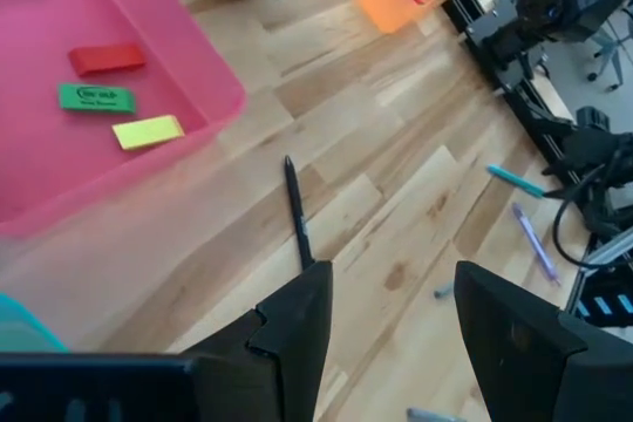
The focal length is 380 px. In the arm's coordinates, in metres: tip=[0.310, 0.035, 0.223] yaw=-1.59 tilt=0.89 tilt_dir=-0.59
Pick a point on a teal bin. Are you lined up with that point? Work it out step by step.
Teal bin: at (18, 333)
Spot straight below the gripper: (210, 329)
Gap right in the picture ≈ -0.115 m
Gap up in the picture ≈ -0.008 m
Picture right, in the arm's axes = (cos(yaw), sin(yaw)) = (cos(-1.59), sin(-1.59)) = (-0.019, -1.000)
Picture up, in the arm's axes = (-sin(yaw), cos(yaw)) = (1.000, -0.019)
Move = gap right * picture right + gap up * picture up = -0.115 * (-0.019, -1.000) + (-0.008) * (1.000, -0.019) = (-0.006, 0.115) m
Target = tip + move = (0.310, 0.035) + (-0.006, 0.115) = (0.304, 0.150) m
Distance to move = sqrt((-0.006)^2 + 0.115^2) = 0.115 m
Lined up (within 0.02 m)? 0.115 >= 0.02, so no
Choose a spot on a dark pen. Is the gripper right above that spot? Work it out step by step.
Dark pen: at (291, 181)
Spot straight below the gripper: (210, 329)
Gap right in the picture ≈ 0.054 m
Gap up in the picture ≈ 0.140 m
Picture right, in the arm's axes = (cos(yaw), sin(yaw)) = (cos(-1.59), sin(-1.59)) = (-0.019, -1.000)
Picture up, in the arm's axes = (-sin(yaw), cos(yaw)) = (1.000, -0.019)
Move = gap right * picture right + gap up * picture up = 0.054 * (-0.019, -1.000) + 0.140 * (1.000, -0.019) = (0.139, -0.057) m
Target = tip + move = (0.310, 0.035) + (0.139, -0.057) = (0.449, -0.022) m
Distance to move = sqrt(0.139^2 + (-0.057)^2) = 0.150 m
Lined up (within 0.02 m)? 0.150 >= 0.02, so no
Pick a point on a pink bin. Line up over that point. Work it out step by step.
Pink bin: at (60, 164)
Spot straight below the gripper: (210, 329)
Gap right in the picture ≈ -0.121 m
Gap up in the picture ≈ 0.109 m
Picture right, in the arm's axes = (cos(yaw), sin(yaw)) = (cos(-1.59), sin(-1.59)) = (-0.019, -1.000)
Picture up, in the arm's axes = (-sin(yaw), cos(yaw)) = (1.000, -0.019)
Move = gap right * picture right + gap up * picture up = -0.121 * (-0.019, -1.000) + 0.109 * (1.000, -0.019) = (0.111, 0.119) m
Target = tip + move = (0.310, 0.035) + (0.111, 0.119) = (0.421, 0.154) m
Distance to move = sqrt(0.111^2 + 0.119^2) = 0.163 m
Lined up before moving (within 0.02 m)? 0.163 >= 0.02, so no
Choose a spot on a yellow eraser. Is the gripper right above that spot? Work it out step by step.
Yellow eraser: at (145, 133)
Spot straight below the gripper: (210, 329)
Gap right in the picture ≈ -0.074 m
Gap up in the picture ≈ 0.147 m
Picture right, in the arm's axes = (cos(yaw), sin(yaw)) = (cos(-1.59), sin(-1.59)) = (-0.019, -1.000)
Picture up, in the arm's axes = (-sin(yaw), cos(yaw)) = (1.000, -0.019)
Move = gap right * picture right + gap up * picture up = -0.074 * (-0.019, -1.000) + 0.147 * (1.000, -0.019) = (0.148, 0.071) m
Target = tip + move = (0.310, 0.035) + (0.148, 0.071) = (0.458, 0.106) m
Distance to move = sqrt(0.148^2 + 0.071^2) = 0.164 m
Lined up (within 0.02 m)? 0.164 >= 0.02, so no
